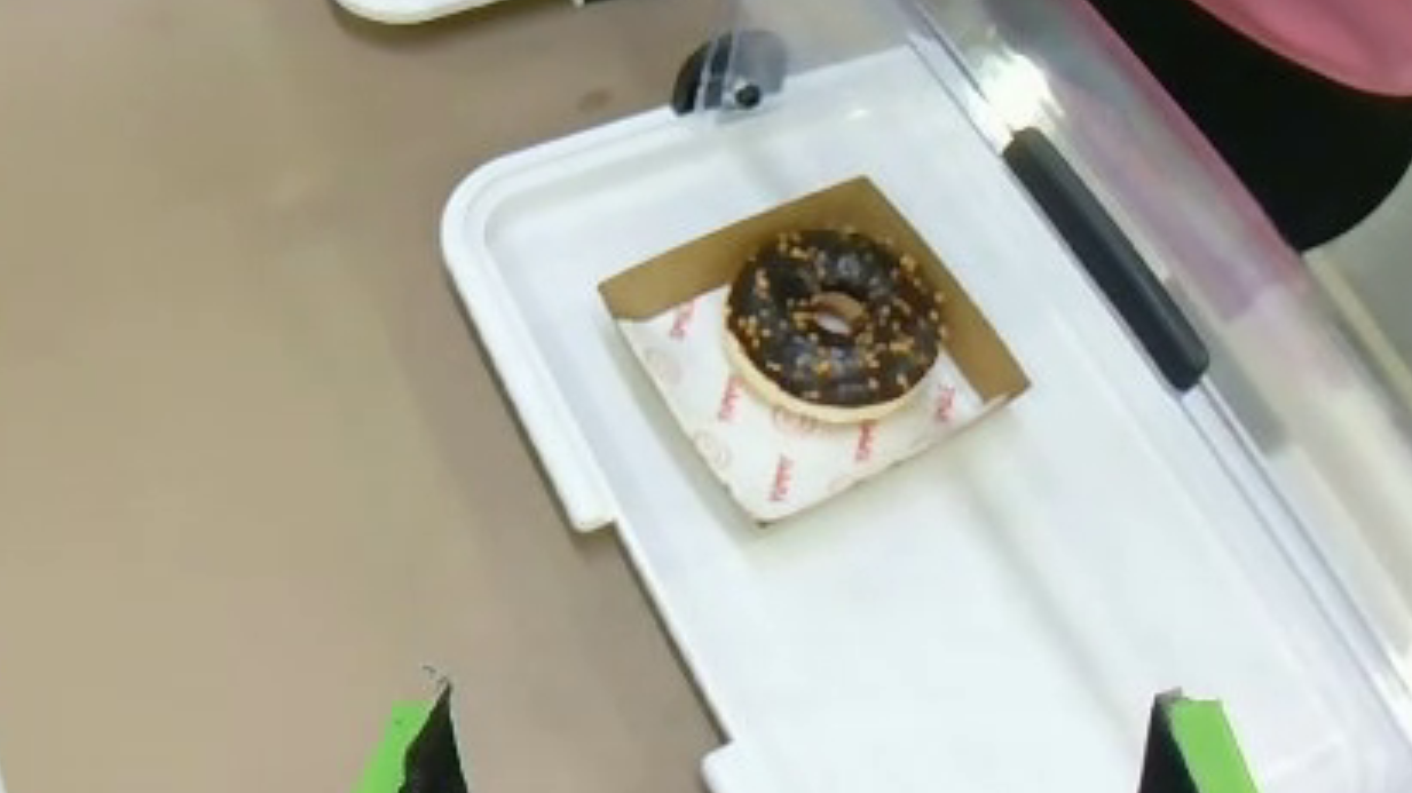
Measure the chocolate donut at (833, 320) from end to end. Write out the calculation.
Physical span ≈ 9.1 cm
Opposite edges: (726, 326), (939, 326)
Span in the image = 939 - 726 = 213 px
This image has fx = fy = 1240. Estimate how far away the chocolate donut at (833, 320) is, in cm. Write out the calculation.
Depth = focal length * physical span / span in the image = 1240 * 9.1 / 213 = 53.0 cm
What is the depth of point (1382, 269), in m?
1.950
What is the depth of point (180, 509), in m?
0.467
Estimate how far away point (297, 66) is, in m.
0.590
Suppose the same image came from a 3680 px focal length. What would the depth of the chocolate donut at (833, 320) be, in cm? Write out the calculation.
Depth = focal length * physical span / span in the image = 3680 * 9.1 / 213 = 157.2 cm
